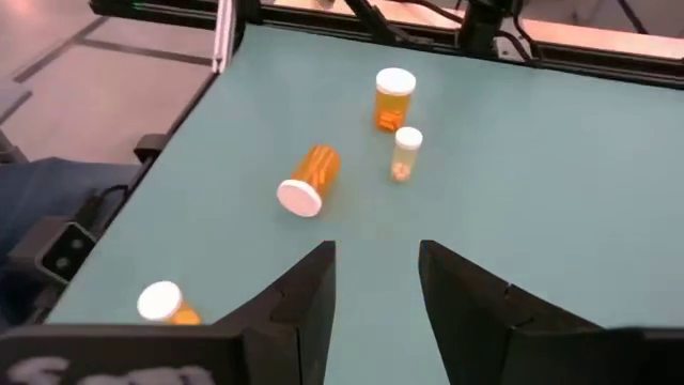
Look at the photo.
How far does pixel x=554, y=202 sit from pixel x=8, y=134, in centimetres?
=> Roughly 216.0 centimetres.
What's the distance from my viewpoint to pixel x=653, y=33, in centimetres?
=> Roughly 227.1 centimetres.
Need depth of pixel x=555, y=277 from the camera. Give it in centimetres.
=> Roughly 32.3 centimetres.
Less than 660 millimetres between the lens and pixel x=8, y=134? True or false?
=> False.
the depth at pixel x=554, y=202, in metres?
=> Roughly 0.374 metres.
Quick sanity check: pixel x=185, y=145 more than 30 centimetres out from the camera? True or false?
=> True.
